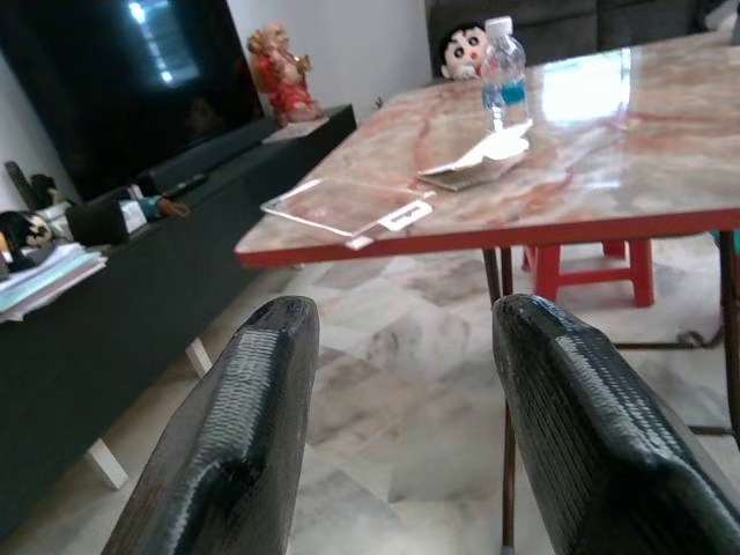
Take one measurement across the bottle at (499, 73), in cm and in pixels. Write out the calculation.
Actual size ≈ 5.3 cm
Endpoints: (481, 74), (524, 73)
Apparent size = √((524 − 481)² + (74 − 73)²) = 43 px
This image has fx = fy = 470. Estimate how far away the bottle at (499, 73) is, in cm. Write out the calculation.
Depth = focal length × actual size / apparent size = 470 × 5.3 / 43 = 57.9 cm
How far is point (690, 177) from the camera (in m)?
0.41
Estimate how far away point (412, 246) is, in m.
0.44
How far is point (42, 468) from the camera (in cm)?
93.6
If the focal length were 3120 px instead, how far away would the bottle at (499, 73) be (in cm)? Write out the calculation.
Depth = focal length × actual size / apparent size = 3120 × 5.3 / 43 = 384.6 cm
